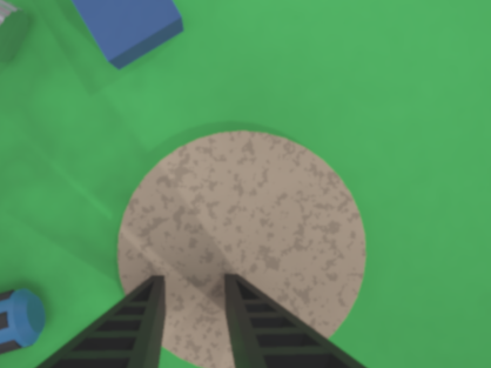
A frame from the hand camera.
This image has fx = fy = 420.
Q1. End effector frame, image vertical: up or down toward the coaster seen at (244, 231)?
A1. up

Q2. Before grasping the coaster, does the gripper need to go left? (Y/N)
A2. N

